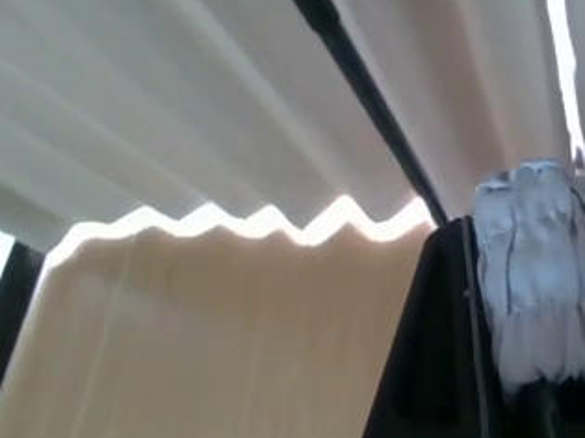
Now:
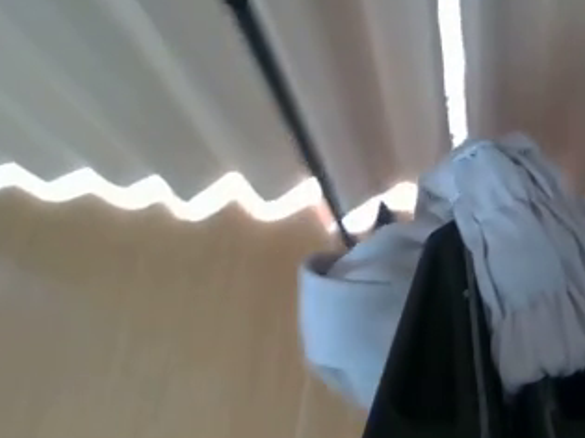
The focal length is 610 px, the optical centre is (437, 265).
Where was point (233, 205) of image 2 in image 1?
[347, 227]
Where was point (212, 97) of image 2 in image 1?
[318, 124]
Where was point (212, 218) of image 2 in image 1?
[329, 241]
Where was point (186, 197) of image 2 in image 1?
[302, 224]
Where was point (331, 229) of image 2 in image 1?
hidden
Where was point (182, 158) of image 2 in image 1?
[296, 186]
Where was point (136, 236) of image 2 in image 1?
[261, 264]
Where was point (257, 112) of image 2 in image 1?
[362, 134]
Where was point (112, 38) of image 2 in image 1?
[220, 78]
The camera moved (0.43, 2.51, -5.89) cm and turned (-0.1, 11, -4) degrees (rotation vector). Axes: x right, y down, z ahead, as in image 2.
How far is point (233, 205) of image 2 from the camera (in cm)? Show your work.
Same point in image 1: (347, 227)
Lens distortion: small
Corrected for the turn = (347, 227) rotated by (0.1, -11, 4) degrees = (225, 213)
Parallax in x = 225 - 233 = -8 px, too small to triangulate
Depth: about 134.8 cm
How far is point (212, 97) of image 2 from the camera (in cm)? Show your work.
Same point in image 1: (318, 124)
Lens distortion: small
Corrected for the turn = (318, 124) rotated by (0.1, -11, 4) degrees = (201, 102)
Parallax in x = 201 - 212 = -11 px
Pixels from centre = 201 - 437 = -236 px
Depth = (focal length * move right - pixels from centre * move ahead) / parallax = (610 * 0.43 - (-236) * (-5.89)) / (-11) = (262.3 - 1390.04) / (-11) = -1127.74 / (-11) = 102.5 cm
